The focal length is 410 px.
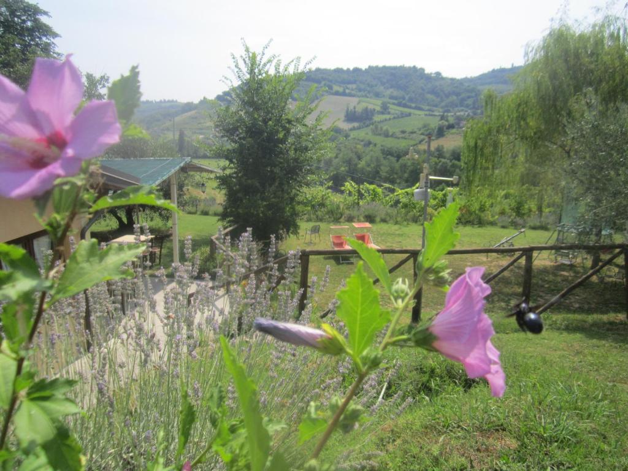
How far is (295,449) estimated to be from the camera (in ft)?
5.42

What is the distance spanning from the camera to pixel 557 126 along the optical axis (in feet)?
37.9

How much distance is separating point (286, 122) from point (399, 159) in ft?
136

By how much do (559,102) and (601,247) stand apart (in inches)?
272

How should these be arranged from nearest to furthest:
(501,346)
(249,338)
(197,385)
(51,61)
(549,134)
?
(51,61), (197,385), (249,338), (501,346), (549,134)

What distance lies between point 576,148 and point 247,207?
8.18 meters

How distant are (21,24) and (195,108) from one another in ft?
206

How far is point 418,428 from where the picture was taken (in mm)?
3021

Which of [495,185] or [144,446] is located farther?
[495,185]

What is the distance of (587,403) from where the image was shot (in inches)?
129

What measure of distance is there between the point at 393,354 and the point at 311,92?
936 cm

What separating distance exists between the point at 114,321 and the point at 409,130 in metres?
82.1

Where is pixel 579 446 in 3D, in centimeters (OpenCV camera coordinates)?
(175, 139, 272)

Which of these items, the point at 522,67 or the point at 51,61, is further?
the point at 522,67

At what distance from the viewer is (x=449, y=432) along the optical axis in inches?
115

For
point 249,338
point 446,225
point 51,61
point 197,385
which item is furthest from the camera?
point 249,338

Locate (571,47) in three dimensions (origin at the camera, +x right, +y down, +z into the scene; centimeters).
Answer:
(700, -512, 1124)

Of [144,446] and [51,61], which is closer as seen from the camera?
[51,61]

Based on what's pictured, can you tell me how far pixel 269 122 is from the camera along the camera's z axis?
1154 cm

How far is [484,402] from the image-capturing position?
10.7 ft

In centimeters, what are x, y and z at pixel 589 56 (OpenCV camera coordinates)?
(739, -481, 1108)

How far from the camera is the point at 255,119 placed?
11672mm

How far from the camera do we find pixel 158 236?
37.0ft
